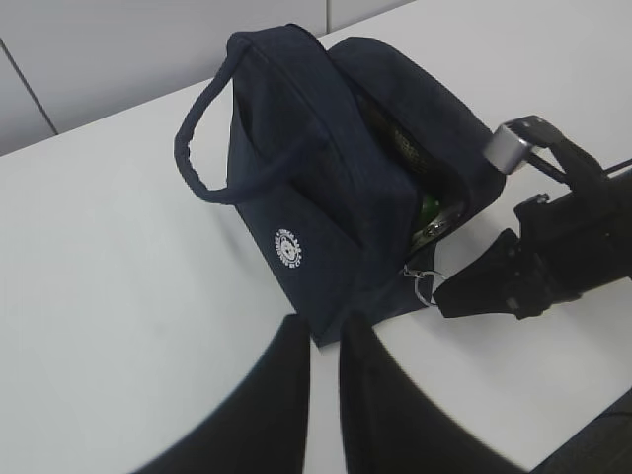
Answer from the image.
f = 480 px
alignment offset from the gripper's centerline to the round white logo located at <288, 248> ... Left: 3 centimeters; down: 8 centimeters
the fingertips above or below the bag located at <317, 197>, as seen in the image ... Below
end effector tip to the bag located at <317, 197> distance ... 22 centimeters
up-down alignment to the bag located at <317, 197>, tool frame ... Down: 3 centimeters
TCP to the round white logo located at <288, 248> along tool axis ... 26 centimeters
